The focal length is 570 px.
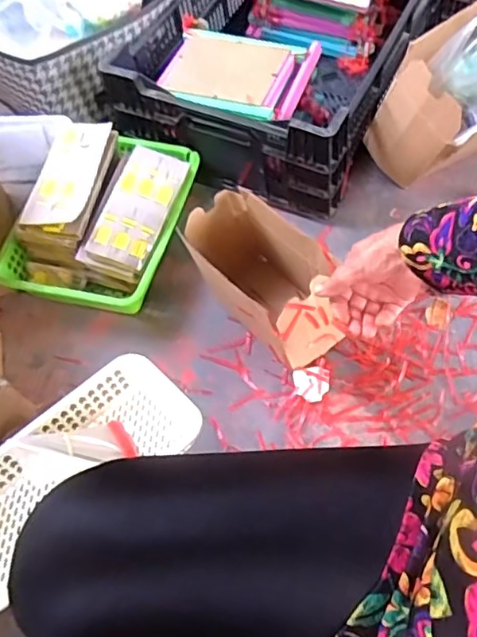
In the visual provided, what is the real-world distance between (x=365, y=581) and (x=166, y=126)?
0.868 metres

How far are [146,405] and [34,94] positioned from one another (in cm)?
68.4

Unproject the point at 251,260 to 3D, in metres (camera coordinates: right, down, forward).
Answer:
(0.026, -0.088, 0.940)

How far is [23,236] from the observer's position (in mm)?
961

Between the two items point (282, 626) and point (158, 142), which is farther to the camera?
point (158, 142)

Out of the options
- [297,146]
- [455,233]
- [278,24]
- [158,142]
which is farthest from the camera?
[278,24]

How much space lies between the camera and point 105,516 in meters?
0.350

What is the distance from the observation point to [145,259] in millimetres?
921

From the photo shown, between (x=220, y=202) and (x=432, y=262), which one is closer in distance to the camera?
(x=432, y=262)

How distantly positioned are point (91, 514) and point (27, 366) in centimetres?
63.7

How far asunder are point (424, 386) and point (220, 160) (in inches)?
20.92

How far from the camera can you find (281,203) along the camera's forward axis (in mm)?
1043

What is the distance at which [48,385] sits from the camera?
91.9cm

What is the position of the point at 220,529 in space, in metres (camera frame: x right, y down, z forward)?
(-0.011, 0.134, 0.354)

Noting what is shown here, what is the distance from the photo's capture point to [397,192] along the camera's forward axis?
41.43 inches

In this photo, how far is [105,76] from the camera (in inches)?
40.31

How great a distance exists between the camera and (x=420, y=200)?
3.466 ft

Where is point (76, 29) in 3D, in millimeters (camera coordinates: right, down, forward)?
(-274, -503, 1137)

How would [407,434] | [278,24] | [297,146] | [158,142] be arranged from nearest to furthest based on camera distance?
[407,434], [297,146], [158,142], [278,24]

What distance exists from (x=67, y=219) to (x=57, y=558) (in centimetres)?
64.6

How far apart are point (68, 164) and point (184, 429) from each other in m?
0.565

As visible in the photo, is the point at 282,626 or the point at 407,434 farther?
the point at 407,434

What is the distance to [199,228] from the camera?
2.734ft
